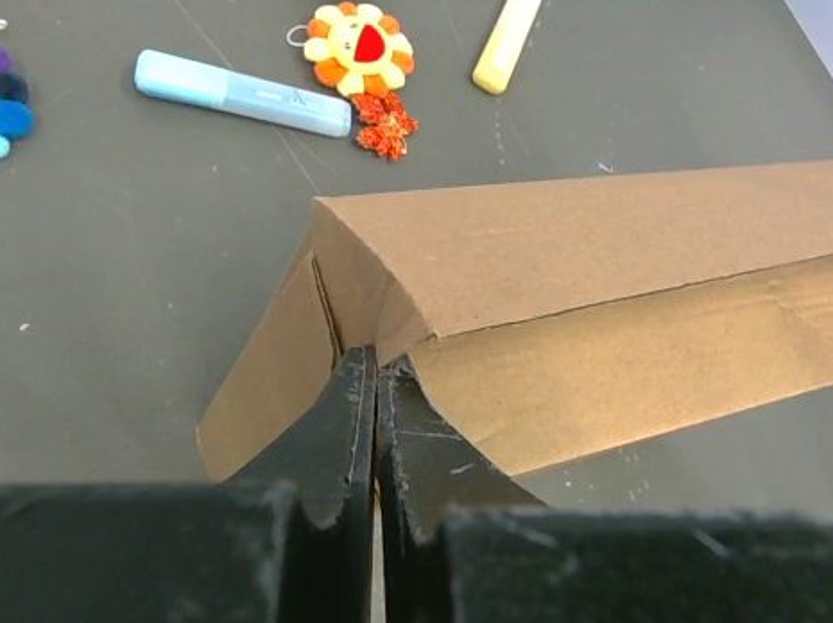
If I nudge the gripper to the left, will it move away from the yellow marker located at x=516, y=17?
yes
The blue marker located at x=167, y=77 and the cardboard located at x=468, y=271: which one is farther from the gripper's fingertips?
blue marker
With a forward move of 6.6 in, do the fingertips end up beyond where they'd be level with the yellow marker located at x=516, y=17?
no
